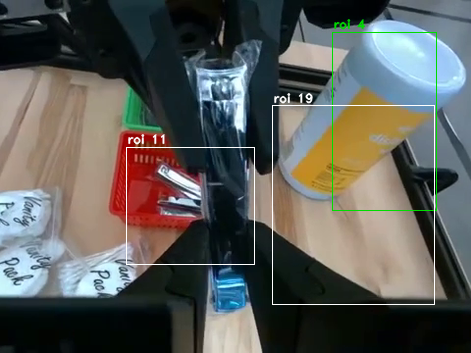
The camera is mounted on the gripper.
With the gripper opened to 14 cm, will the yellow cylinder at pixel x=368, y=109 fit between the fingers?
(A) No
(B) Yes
(B) Yes
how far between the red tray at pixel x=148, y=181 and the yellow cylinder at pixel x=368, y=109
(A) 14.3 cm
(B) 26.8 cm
(B) 26.8 cm
